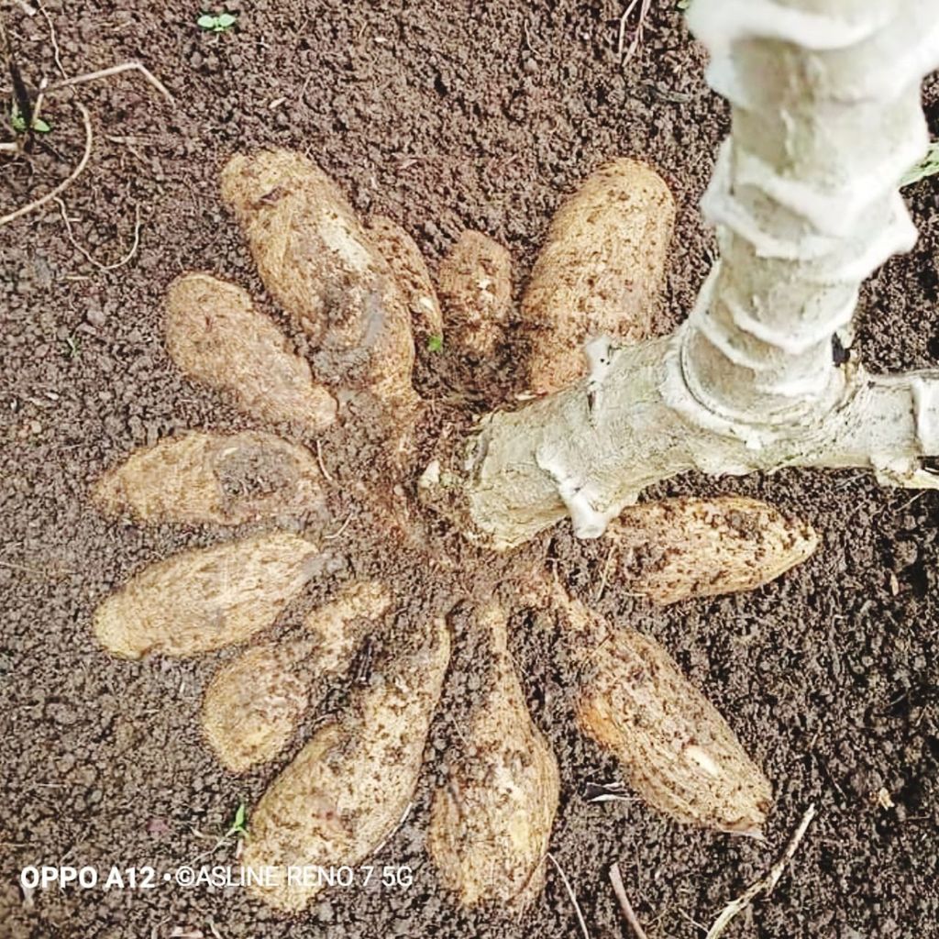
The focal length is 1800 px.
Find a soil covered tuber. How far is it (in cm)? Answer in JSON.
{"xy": [498, 795], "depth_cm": 115.1}
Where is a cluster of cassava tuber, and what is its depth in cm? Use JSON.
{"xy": [329, 635], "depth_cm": 117.3}
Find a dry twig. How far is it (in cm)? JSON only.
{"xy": [113, 72], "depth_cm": 125.7}
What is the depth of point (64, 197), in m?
1.249
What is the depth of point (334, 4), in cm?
131.6
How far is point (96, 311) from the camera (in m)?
1.220
